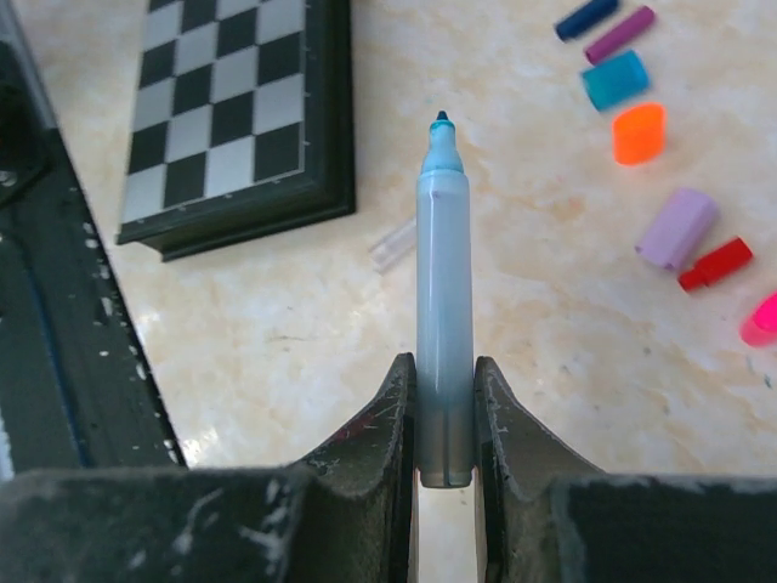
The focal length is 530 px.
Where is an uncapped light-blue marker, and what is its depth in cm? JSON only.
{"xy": [443, 293], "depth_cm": 12.8}
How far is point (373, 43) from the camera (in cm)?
37.2
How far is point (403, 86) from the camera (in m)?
0.352
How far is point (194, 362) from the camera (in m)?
0.343
